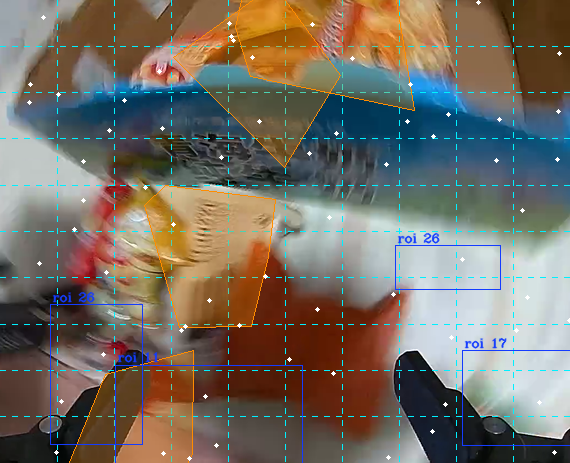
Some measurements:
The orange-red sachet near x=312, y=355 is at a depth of 203 millimetres.
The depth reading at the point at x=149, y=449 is 202 millimetres.
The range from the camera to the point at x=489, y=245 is 204 millimetres.
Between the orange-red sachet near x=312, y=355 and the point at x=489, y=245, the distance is 143 millimetres.
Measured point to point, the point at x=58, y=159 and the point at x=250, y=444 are 330 millimetres apart.
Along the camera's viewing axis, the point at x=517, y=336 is 183 millimetres out.
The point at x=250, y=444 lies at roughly 194 millimetres from the camera.
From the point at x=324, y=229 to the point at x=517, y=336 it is 156 millimetres.
